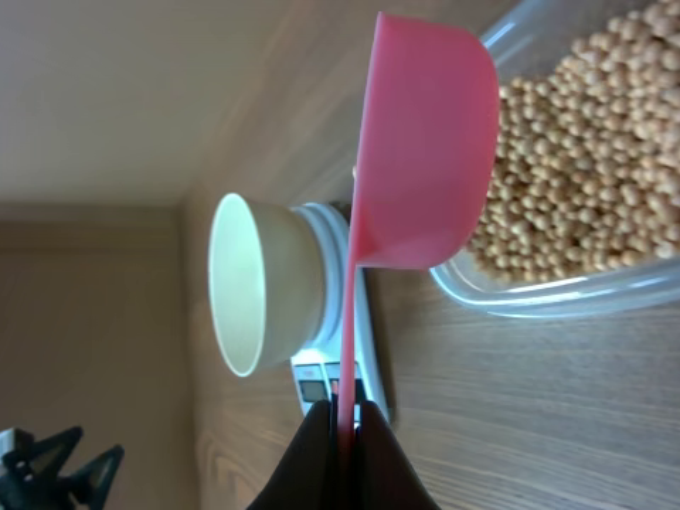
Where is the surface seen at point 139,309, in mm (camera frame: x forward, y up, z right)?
(1126, -133, -489)

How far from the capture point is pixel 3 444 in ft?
1.82

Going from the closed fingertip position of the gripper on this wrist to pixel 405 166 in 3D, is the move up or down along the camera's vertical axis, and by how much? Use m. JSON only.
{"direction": "up", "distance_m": 0.055}

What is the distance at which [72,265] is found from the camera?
108.4 cm

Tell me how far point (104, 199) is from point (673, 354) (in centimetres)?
114.1

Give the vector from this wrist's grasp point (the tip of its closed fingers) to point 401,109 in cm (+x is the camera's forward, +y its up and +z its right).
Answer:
(1.1, 6.8, 1.3)

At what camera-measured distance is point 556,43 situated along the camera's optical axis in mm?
185

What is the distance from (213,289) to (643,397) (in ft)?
1.31

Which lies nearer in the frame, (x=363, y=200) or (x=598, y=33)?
(x=363, y=200)

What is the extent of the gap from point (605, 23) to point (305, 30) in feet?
1.32

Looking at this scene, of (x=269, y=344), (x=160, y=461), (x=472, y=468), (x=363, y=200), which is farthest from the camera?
(x=160, y=461)

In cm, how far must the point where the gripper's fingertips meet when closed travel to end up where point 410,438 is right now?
30.1

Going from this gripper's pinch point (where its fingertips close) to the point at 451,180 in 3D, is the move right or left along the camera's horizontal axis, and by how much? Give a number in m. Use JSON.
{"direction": "right", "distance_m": 0.025}

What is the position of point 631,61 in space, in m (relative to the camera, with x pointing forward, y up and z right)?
(0.169, 0.073, 0.110)

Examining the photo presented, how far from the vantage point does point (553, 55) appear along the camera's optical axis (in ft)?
0.63

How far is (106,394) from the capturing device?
3.482 feet

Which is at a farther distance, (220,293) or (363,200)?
(220,293)

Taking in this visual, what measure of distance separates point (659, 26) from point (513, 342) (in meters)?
0.18

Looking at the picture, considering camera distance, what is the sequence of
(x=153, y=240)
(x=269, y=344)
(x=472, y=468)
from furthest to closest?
(x=153, y=240)
(x=269, y=344)
(x=472, y=468)

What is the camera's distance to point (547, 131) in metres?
0.20

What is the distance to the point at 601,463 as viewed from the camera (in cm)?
23.0

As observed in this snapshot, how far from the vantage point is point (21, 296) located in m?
1.03

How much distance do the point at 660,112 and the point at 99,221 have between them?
1.19 meters

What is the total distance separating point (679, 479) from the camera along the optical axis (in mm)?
199

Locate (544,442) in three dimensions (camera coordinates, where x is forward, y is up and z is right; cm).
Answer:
(25.8, -10.7, 11.7)

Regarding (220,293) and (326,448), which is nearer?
(326,448)

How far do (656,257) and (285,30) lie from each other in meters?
0.52
